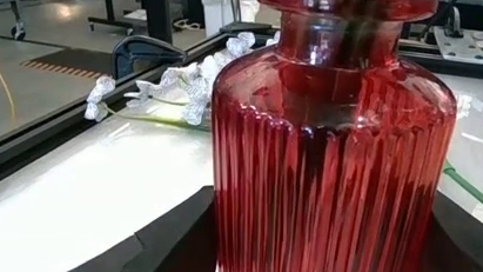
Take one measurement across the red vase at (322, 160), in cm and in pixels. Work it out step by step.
Real size ≈ 5.0 cm
Endpoints: (213, 160), (443, 160)
Apparent size = 443 - 213 = 230 px
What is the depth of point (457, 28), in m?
0.553
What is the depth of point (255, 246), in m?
0.085
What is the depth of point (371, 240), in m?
0.080
